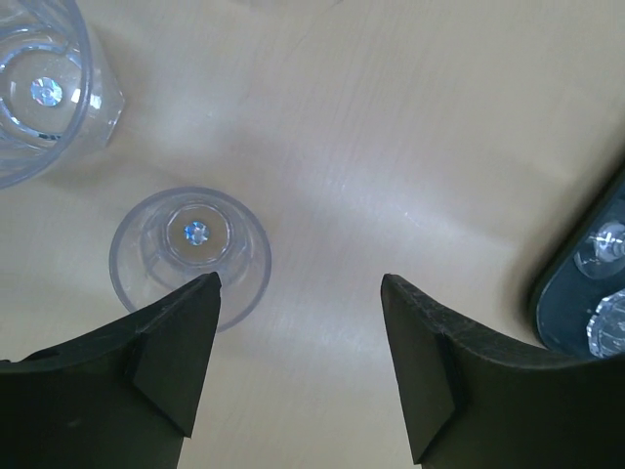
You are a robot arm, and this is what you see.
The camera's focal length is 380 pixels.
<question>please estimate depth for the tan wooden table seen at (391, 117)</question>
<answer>23.7 centimeters</answer>
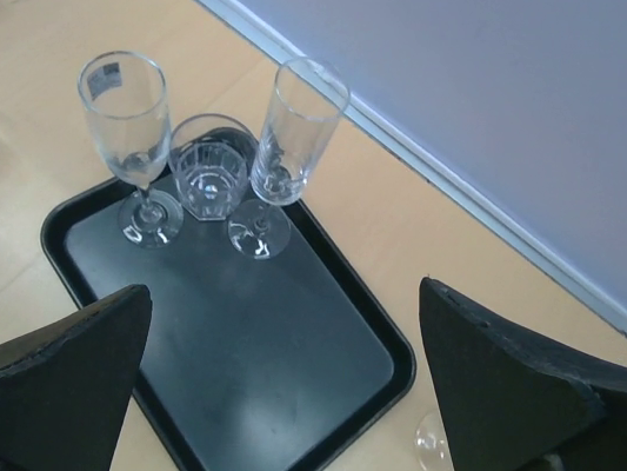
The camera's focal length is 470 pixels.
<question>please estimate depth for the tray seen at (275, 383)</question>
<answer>45.0 centimeters</answer>
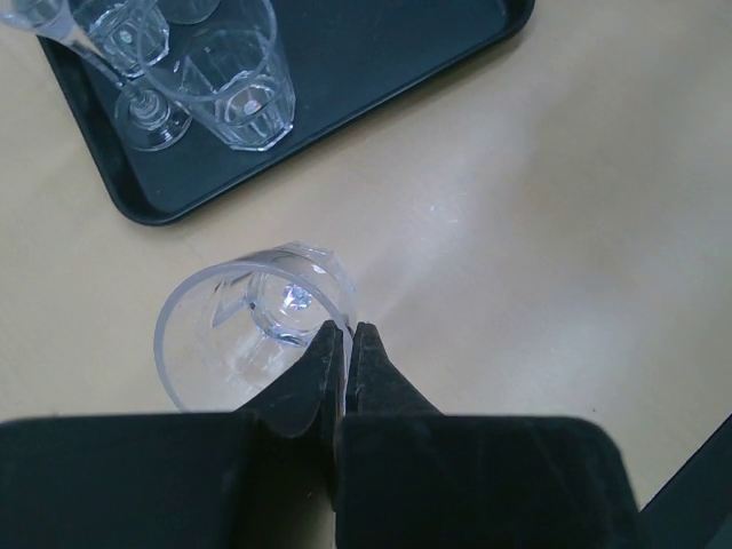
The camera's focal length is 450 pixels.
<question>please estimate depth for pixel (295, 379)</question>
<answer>9.4 centimeters</answer>
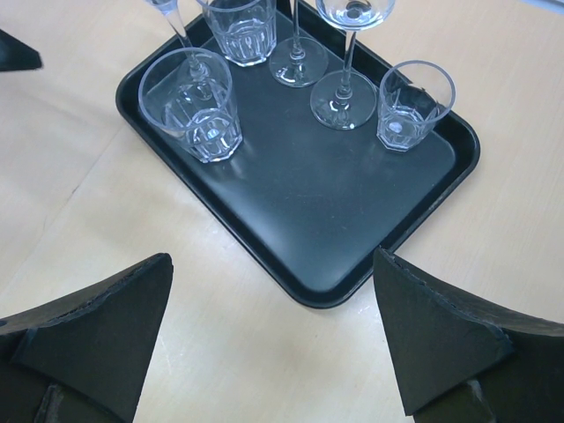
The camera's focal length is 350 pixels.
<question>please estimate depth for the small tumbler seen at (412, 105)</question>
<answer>34.8 centimeters</answer>
